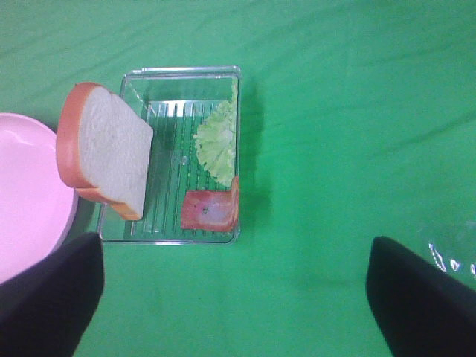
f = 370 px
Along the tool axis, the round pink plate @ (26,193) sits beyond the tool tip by 27.9 centimetres.
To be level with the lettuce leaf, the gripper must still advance 31.0 centimetres.
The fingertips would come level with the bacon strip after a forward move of 24.9 centimetres.
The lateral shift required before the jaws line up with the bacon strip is 2.2 centimetres to the left.
